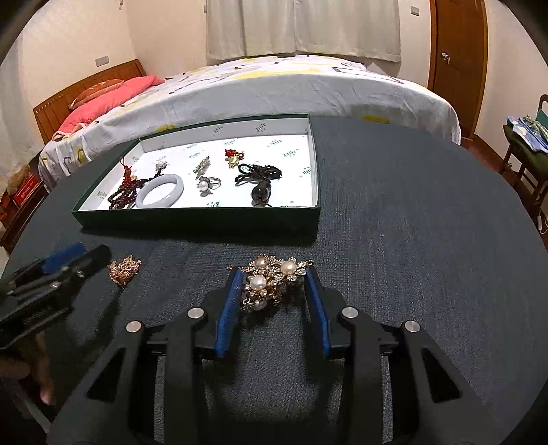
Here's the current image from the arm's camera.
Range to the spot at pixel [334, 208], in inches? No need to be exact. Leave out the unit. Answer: 8
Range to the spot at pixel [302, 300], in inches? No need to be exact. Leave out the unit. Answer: 6
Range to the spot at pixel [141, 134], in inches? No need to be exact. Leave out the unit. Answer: 21
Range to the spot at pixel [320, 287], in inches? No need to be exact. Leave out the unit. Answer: 4
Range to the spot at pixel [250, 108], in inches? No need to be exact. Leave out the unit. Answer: 18
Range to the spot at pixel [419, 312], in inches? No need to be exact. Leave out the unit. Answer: 5
